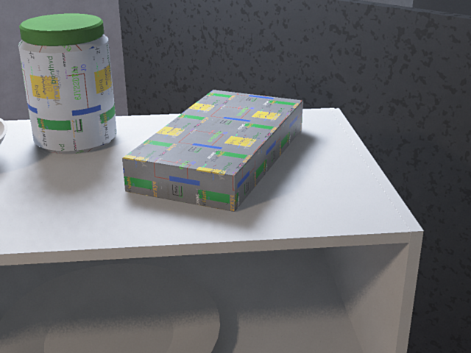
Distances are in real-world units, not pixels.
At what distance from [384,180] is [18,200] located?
0.332m

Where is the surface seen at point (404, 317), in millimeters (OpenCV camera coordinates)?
(145, 121, 555)

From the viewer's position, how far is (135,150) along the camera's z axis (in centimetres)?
58.3

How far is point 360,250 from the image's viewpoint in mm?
670

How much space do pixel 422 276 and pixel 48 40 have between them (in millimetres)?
672

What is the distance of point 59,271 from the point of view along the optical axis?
32.32 inches

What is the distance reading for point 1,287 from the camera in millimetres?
790

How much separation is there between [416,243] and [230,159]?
0.559ft

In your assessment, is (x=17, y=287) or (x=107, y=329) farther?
(x=17, y=287)

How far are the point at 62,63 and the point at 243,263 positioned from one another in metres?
0.355

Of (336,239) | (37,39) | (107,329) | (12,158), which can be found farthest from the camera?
(107,329)

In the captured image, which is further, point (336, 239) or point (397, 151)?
point (397, 151)

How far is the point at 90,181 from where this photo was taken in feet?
1.986

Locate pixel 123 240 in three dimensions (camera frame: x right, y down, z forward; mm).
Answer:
(-88, 51, 509)

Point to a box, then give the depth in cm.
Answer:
[214,150], 58.2 cm

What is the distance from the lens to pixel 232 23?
108.9 centimetres

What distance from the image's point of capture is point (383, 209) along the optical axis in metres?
0.552

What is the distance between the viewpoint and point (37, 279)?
0.804m
